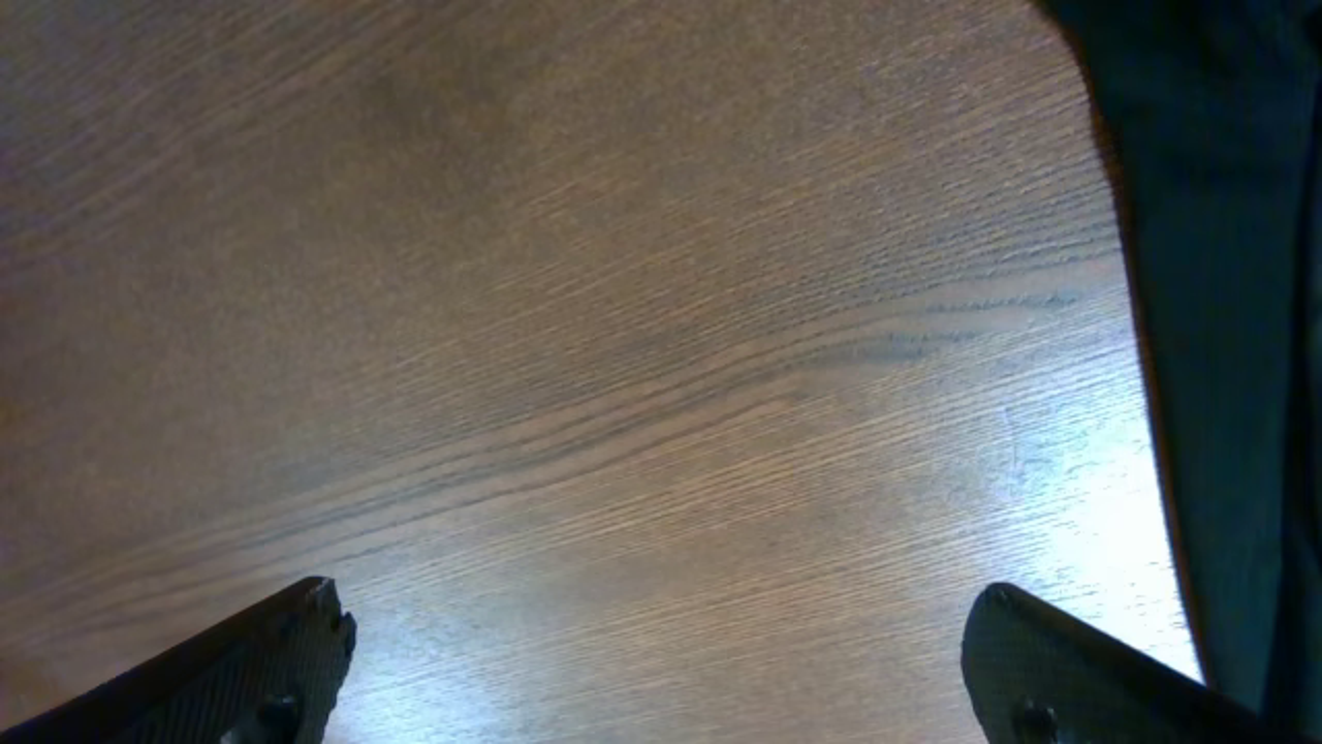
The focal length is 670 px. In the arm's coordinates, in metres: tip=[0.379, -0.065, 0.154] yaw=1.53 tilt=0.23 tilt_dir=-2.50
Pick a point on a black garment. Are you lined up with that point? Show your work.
Black garment: pixel (1201, 65)
Going straight down, the gripper lands at: (720, 356)
Offset right in the image ≈ 0.139 m
Offset up in the image ≈ 0.098 m
Image right, in the arm's axes = (cos(yaw), sin(yaw)) = (cos(1.53), sin(1.53)) = (0.041, 0.999)
Image up, in the arm's axes = (-sin(yaw), cos(yaw)) = (-0.999, 0.041)
Move = offset right * image right + offset up * image up = 0.139 * (0.041, 0.999) + 0.098 * (-0.999, 0.041) = (-0.092, 0.143) m
Goal = tip + move = (0.379, -0.065) + (-0.092, 0.143) = (0.287, 0.078) m
Distance to move = sqrt((-0.092)^2 + 0.143^2) = 0.170 m
Lined up (within 0.02 m)? 0.170 >= 0.02, so no
